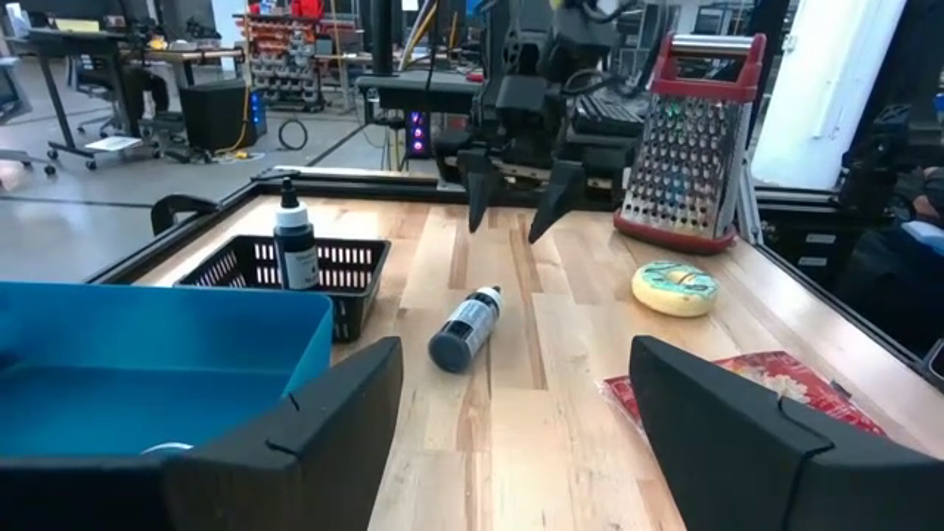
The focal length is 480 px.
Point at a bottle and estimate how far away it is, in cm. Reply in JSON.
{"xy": [457, 341], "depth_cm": 35.9}
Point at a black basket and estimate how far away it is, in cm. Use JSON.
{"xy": [241, 266], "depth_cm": 45.9}
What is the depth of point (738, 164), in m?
0.588
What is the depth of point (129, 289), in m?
0.331
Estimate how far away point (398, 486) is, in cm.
27.7
